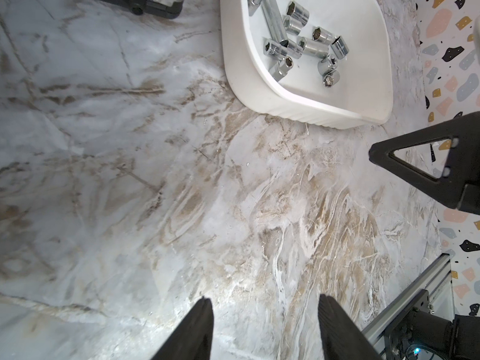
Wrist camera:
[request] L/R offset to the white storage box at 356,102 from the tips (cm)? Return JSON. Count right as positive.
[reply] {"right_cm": 14.1}
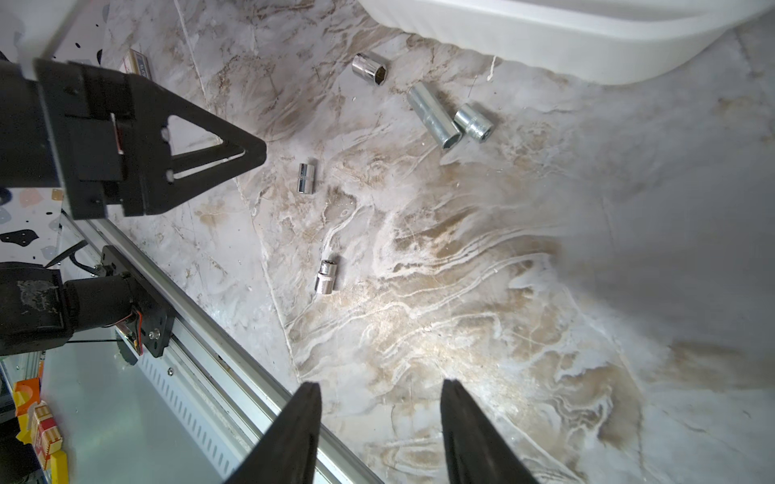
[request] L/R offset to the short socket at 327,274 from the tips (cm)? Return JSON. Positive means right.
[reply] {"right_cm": -4.9}
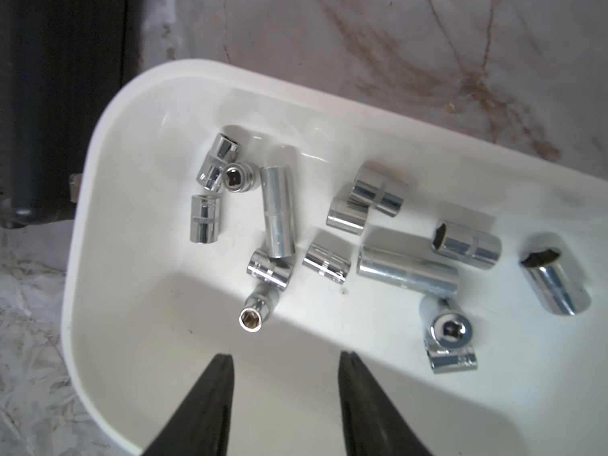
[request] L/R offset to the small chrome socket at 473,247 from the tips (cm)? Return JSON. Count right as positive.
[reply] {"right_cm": 8.9}
